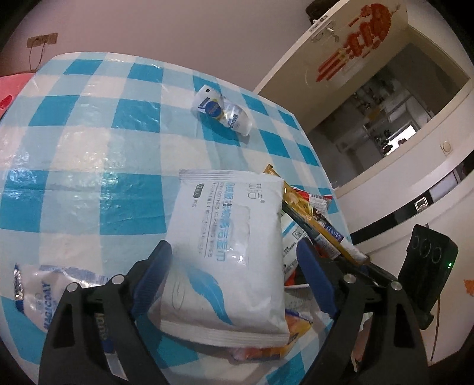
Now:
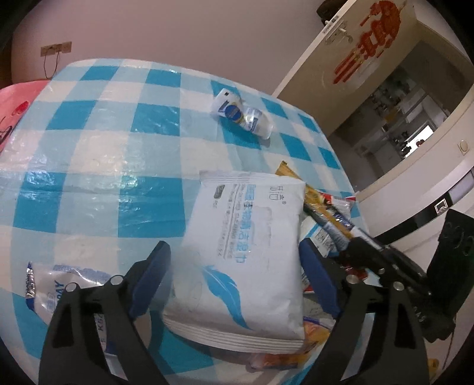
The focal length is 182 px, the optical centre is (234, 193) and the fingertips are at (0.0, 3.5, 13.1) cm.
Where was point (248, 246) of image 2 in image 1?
[227, 244]
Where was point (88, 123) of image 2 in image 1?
[70, 118]
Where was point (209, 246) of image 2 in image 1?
[189, 244]
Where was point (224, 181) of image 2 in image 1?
[203, 180]
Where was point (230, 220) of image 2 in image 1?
[210, 219]
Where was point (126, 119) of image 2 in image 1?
[108, 114]
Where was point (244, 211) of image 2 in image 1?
[223, 210]
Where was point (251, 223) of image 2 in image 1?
[230, 222]
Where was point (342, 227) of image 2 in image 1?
[319, 224]
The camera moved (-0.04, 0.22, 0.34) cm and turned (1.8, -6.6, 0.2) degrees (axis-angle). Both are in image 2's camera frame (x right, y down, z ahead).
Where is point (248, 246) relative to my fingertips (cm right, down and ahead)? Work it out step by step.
Same point in image 1: (227, 244)
Lens distortion: small
With the camera's turn undone = (227, 244) rotated by (-1.8, 6.6, -0.2) degrees = (248, 250)
Parallax in y = 250 - 246 = 4 px, too small to triangulate
Estimated depth ~ 11.2 cm
Right of the camera = (x - centre x) * depth / focal length = (248 - 234) * 11.2 / 182 = 0.9 cm
Down from the camera = (y - centre y) * depth / focal length = (246 - 193) * 11.2 / 182 = 3.3 cm
From the fingertips = (right, down, depth) - fingertips = (0.9, 3.3, 11.2) - (0.0, 3.5, 13.1) = (0.9, -0.2, -1.9) cm
If I closed now, would that point be between the fingertips? yes
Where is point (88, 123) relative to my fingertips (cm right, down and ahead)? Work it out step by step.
Same point in image 1: (70, 118)
Lens distortion: too large to triangulate
Estimated depth ~ 14.0 cm
Right of the camera ~ -16.0 cm
Down from the camera ~ -7.8 cm
From the fingertips = (right, down, depth) - fingertips = (-16.0, -7.8, 14.0) - (0.0, 3.5, 13.1) = (-16.0, -11.3, 0.9) cm
If I closed now, would that point be between the fingertips? no
